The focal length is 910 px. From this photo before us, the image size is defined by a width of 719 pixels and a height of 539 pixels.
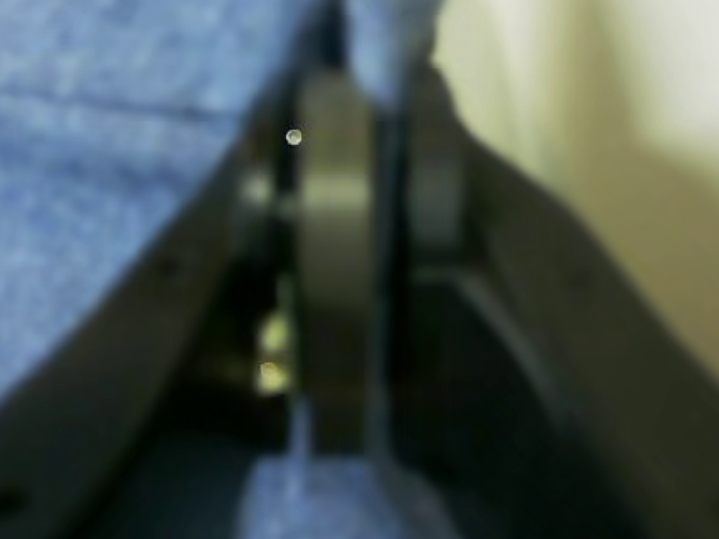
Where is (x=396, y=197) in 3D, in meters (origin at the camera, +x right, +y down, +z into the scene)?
(0.004, -0.008, 0.093)

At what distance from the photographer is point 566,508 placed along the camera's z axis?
0.229ft

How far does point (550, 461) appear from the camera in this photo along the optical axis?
7.2 centimetres

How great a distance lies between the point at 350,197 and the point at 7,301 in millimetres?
66

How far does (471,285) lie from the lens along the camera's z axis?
84 mm

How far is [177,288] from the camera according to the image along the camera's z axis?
82 millimetres

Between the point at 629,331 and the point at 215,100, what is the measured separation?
67 mm

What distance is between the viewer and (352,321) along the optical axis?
0.303 feet

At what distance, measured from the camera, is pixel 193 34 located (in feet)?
0.394

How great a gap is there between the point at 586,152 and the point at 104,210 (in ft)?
0.214

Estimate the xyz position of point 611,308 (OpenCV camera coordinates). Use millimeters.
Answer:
(21, 3, 77)

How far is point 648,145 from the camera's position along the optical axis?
0.109m

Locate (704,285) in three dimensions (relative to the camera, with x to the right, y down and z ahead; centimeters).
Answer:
(4.1, 0.2, 10.8)

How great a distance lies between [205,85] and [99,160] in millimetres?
19

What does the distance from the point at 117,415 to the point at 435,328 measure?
1.44 inches

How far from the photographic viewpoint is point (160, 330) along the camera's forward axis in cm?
7.7

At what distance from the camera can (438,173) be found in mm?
89
